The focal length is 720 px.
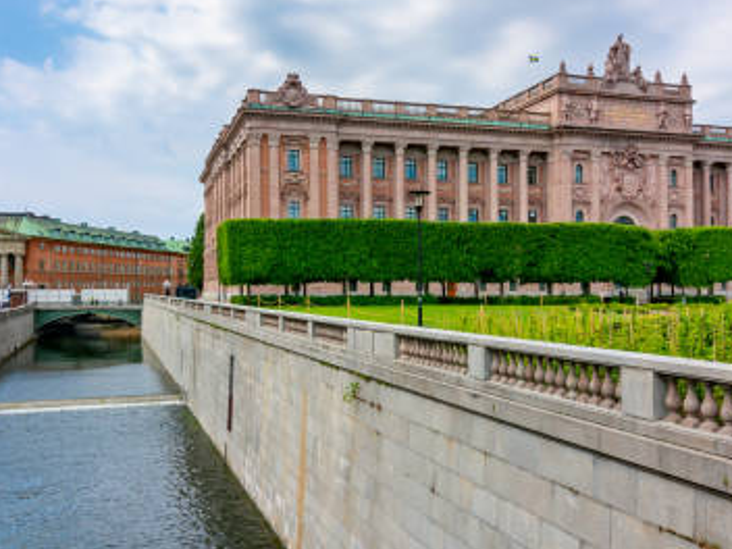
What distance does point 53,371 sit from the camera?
5527cm

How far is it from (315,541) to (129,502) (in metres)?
8.85

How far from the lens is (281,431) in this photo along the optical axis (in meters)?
18.5

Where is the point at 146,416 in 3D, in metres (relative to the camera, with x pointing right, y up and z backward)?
(-10.45, -6.78, -34.19)

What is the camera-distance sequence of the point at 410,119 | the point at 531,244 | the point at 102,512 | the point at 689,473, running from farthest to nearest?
the point at 410,119 > the point at 531,244 > the point at 102,512 > the point at 689,473

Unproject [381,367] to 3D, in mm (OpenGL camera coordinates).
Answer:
(259, -1537, -11938)

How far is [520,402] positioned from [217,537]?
1352cm

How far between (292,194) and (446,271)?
911 inches

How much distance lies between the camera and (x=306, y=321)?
16840 millimetres

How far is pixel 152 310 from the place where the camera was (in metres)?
70.7

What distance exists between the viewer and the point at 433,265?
1874 inches

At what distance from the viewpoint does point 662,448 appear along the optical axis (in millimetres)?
5968

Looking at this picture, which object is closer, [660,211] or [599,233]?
[599,233]

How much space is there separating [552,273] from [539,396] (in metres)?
43.3

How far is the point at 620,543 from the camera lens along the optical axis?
6499 mm

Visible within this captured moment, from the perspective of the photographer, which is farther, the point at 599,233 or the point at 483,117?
the point at 483,117

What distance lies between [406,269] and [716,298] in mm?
23632

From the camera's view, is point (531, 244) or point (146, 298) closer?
point (531, 244)

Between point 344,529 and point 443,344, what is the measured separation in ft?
17.3

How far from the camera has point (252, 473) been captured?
2180 centimetres

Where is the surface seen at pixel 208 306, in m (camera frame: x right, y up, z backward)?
(-7.40, -1.52, -33.85)

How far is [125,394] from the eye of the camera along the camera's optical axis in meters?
43.0

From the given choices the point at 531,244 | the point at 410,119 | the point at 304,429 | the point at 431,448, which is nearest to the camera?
the point at 431,448
